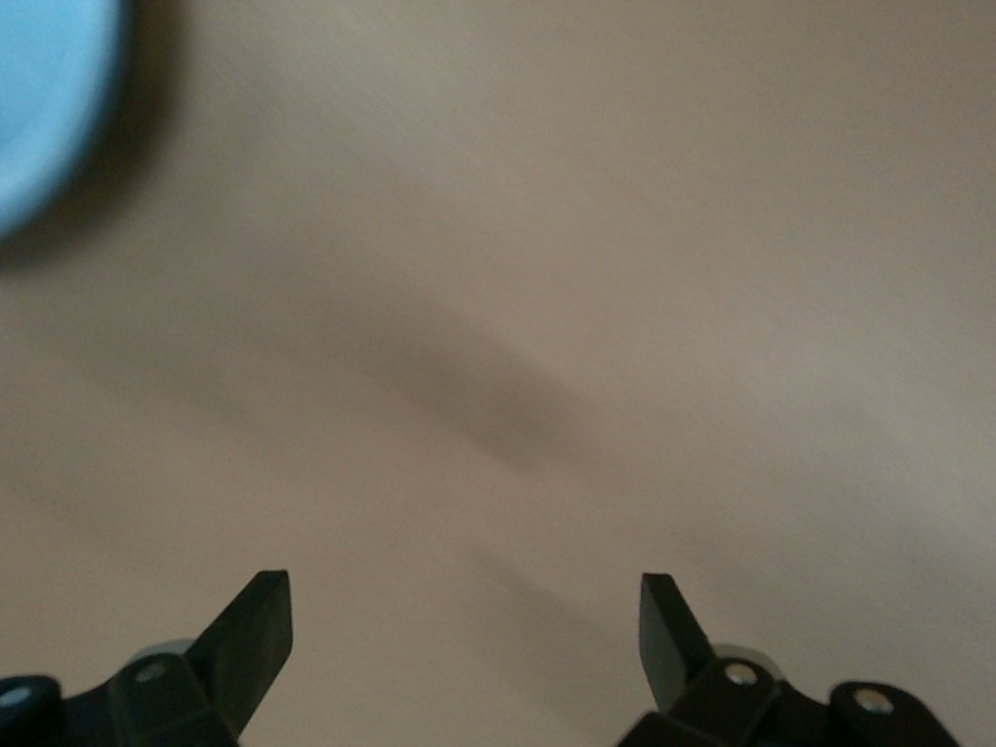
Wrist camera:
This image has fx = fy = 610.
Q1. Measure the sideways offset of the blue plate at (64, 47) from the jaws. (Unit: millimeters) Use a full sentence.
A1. The arm's lateral step to align the jaws with the blue plate at (64, 47) is 147 mm left.

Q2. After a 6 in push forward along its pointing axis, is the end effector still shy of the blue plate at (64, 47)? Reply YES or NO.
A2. NO

